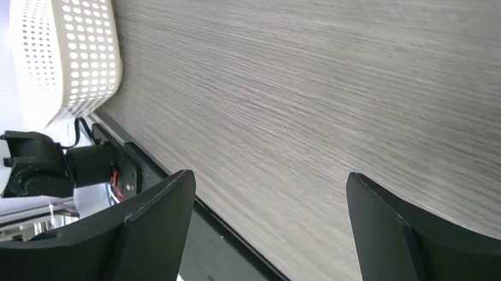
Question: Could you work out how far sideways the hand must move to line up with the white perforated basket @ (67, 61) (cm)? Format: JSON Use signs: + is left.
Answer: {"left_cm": 25.2}

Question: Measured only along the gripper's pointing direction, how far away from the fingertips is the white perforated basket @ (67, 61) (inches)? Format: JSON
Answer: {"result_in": 9.8}

